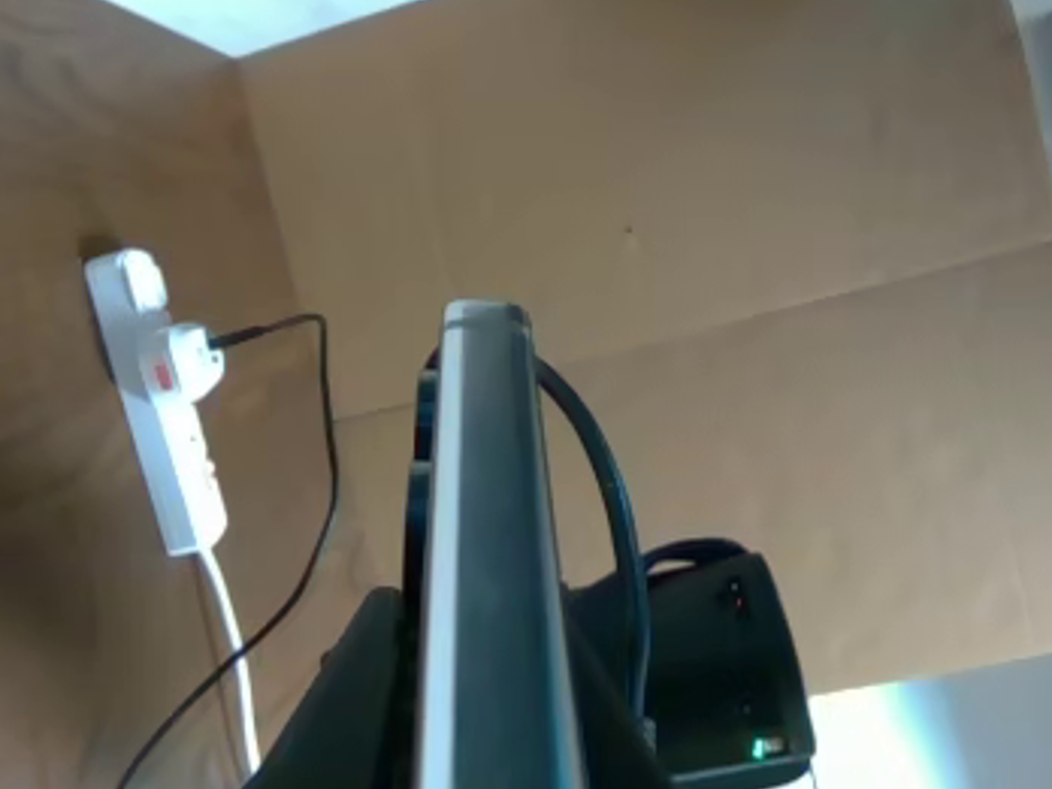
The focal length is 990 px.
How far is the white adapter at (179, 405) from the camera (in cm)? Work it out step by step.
True size: about 20.4 cm
Edges: (130, 250), (219, 532)
Size in pixels = sqrt((219 - 130)^2 + (532 - 250)^2) = 296 px
Depth = focal length * true size / size in pixels = 990 * 20.4 / 296 = 68.2 cm
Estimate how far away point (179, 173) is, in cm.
84.4
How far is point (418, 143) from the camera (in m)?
1.039
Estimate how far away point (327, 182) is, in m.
1.058
